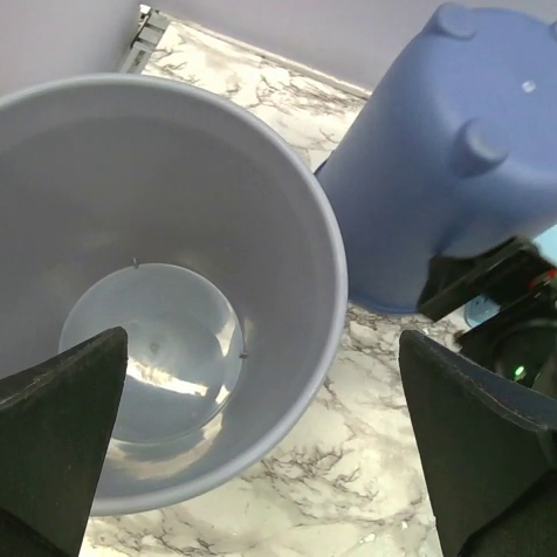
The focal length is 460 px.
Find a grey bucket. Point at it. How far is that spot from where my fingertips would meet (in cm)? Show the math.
Where the fingertips would meet: pixel (262, 340), depth: about 14.9 cm
Grey bucket: pixel (83, 206), depth: about 37.1 cm
Forward = object depth - fingertip depth = 37.1 - 14.9 = 22.2 cm
Right of the fingertips: about -15.6 cm
Down from the fingertips: about -8.0 cm
Total distance = sqrt(forward^2 + right^2 + down^2) = sqrt(22.2^2 + (-15.6)^2 + (-8.0)^2) = 28.3 cm
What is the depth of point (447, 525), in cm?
10.7
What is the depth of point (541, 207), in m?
0.350
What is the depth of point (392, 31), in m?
0.579
